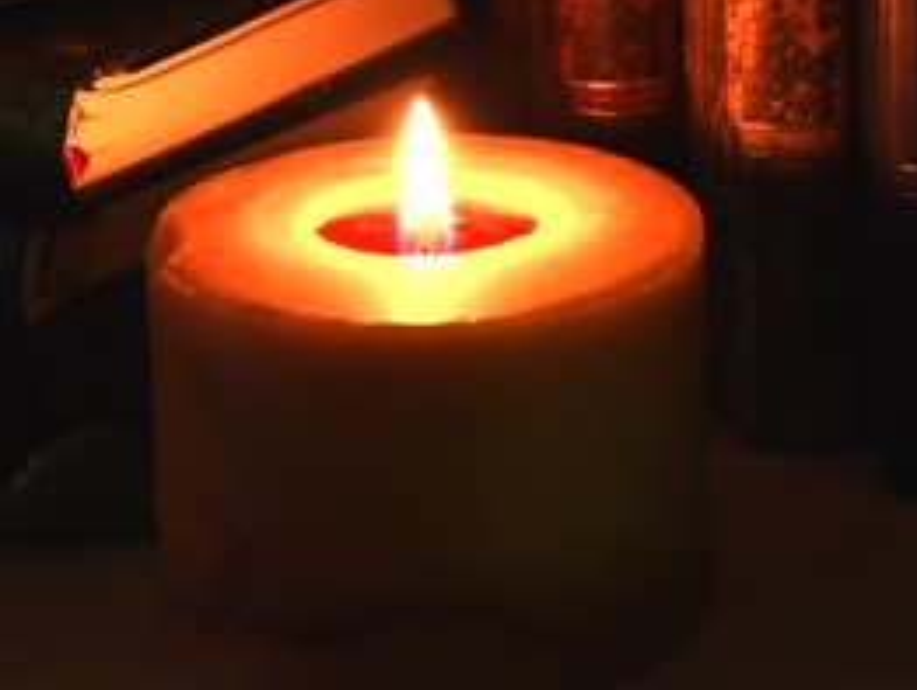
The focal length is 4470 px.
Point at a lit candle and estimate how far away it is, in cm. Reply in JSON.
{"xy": [428, 390], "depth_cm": 57.4}
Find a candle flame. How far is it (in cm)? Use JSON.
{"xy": [425, 187], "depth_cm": 60.6}
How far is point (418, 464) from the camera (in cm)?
57.7
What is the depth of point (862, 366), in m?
0.67
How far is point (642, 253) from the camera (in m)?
0.59
